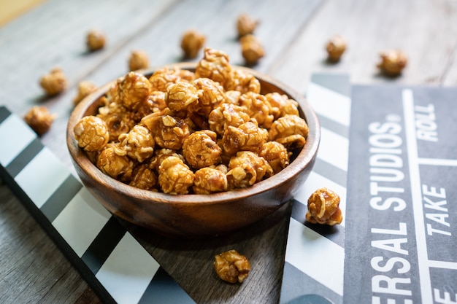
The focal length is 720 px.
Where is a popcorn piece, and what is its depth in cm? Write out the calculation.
Position in the image: (247, 170)
Edge pixels: (227, 176), (267, 162)
Span in pixels = sqrt((267 - 227)^2 + (176 - 162)^2) = 42 px
Actual span ≈ 2.6 cm
Depth = focal length * actual span / span in pixels = 720 * 2.6 / 42 = 44.6 cm
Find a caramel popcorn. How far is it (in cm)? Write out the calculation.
Position in the image: (192, 129)
Edge pixels: (74, 131), (306, 127)
Span in pixels = sqrt((306 - 74)^2 + (131 - 127)^2) = 232 px
Actual span ≈ 15.0 cm
Depth = focal length * actual span / span in pixels = 720 * 15.0 / 232 = 46.6 cm
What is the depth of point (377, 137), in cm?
56.4
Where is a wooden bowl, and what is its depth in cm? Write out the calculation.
Position in the image: (196, 205)
Edge pixels: (86, 186), (307, 175)
Span in pixels = sqrt((307 - 86)^2 + (186 - 175)^2) = 221 px
Actual span ≈ 13.6 cm
Depth = focal length * actual span / span in pixels = 720 * 13.6 / 221 = 44.3 cm
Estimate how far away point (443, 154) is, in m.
0.541
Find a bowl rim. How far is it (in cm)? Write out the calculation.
Position in the image: (198, 197)
Edge pixels: (71, 154), (318, 145)
Span in pixels = sqrt((318 - 71)^2 + (154 - 145)^2) = 247 px
Actual span ≈ 15.4 cm
Depth = focal length * actual span / span in pixels = 720 * 15.4 / 247 = 44.9 cm
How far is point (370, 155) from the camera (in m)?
0.545
